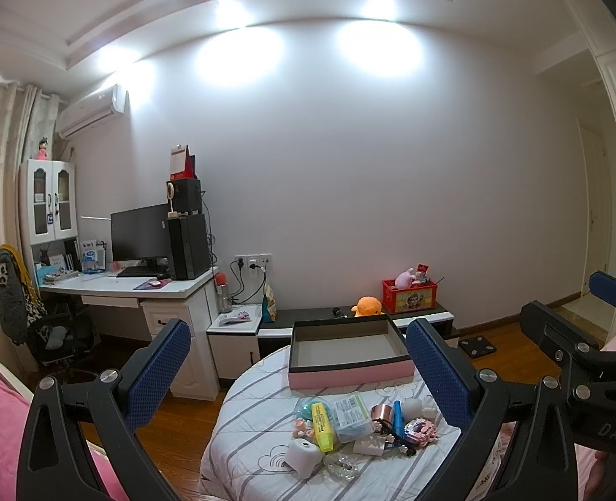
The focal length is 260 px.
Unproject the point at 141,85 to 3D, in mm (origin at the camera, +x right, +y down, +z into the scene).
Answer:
(-1355, -1358, 1486)

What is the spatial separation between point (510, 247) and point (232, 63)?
2605 mm

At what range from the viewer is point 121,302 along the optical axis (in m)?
1.173

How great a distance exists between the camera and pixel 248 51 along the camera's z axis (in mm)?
1463

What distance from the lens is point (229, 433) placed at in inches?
14.52

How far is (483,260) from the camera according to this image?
1698mm

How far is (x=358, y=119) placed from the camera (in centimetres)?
155.1

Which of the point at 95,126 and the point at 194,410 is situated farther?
the point at 95,126

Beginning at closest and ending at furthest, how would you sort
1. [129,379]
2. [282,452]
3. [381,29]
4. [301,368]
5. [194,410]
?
[129,379], [282,452], [301,368], [194,410], [381,29]

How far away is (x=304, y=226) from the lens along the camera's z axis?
5.445 feet

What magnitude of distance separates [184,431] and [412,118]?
2.401m

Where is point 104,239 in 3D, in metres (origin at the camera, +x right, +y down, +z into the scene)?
(-1.700, -0.085, 1.694)

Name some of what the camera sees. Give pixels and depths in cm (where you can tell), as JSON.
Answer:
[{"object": "copper cup", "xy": [381, 415], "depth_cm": 36.5}, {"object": "yellow highlighter", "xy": [322, 425], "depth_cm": 35.0}, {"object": "white desk", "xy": [129, 286], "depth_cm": 126.3}, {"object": "low cabinet", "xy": [425, 318]}, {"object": "striped cloth", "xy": [260, 486]}, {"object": "clear plastic case", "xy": [351, 415]}]

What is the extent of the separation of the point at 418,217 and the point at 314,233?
2.359 feet

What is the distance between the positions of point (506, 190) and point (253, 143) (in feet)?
6.457

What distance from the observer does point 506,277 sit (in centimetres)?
172.2

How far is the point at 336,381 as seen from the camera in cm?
50.7

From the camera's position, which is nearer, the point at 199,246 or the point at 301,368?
the point at 301,368
